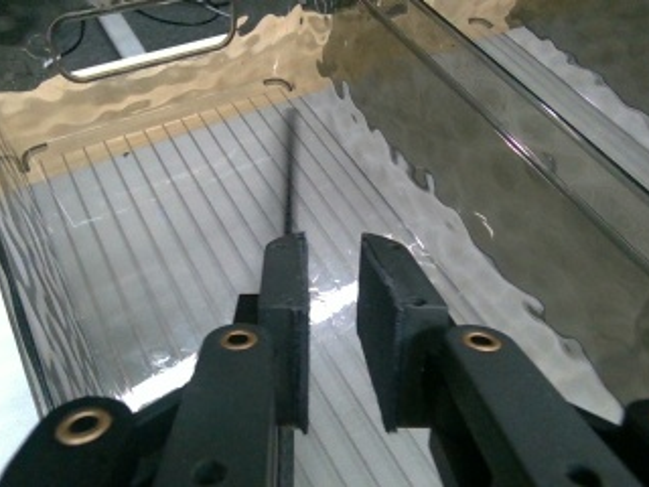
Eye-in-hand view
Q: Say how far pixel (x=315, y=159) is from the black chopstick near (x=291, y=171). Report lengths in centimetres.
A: 1.6 centimetres
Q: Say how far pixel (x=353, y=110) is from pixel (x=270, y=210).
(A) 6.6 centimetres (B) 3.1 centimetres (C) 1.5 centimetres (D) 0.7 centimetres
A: (A) 6.6 centimetres
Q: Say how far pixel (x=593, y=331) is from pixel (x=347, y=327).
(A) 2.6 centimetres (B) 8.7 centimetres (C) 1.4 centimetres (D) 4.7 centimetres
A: (B) 8.7 centimetres
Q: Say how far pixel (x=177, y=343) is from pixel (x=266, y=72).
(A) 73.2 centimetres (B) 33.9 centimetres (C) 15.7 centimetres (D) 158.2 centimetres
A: (C) 15.7 centimetres
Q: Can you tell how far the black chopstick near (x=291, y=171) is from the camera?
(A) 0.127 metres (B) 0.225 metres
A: (B) 0.225 metres
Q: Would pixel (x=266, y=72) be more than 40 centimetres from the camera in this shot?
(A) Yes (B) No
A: (B) No
